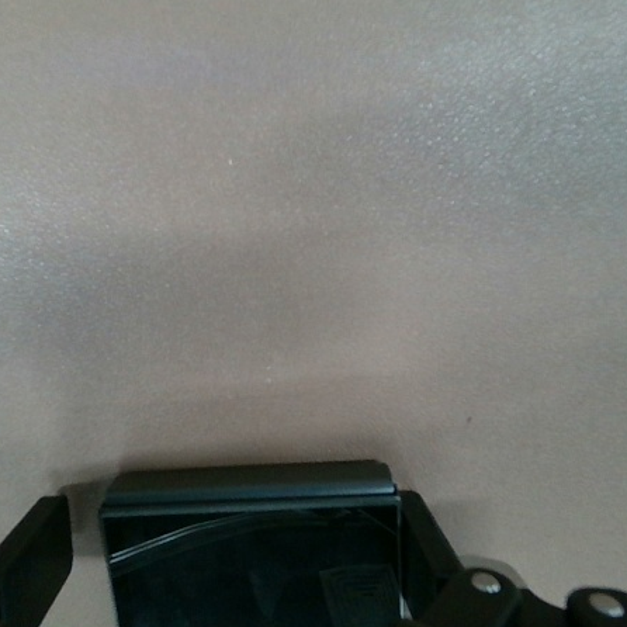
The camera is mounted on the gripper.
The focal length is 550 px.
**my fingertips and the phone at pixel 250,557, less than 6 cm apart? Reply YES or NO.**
YES

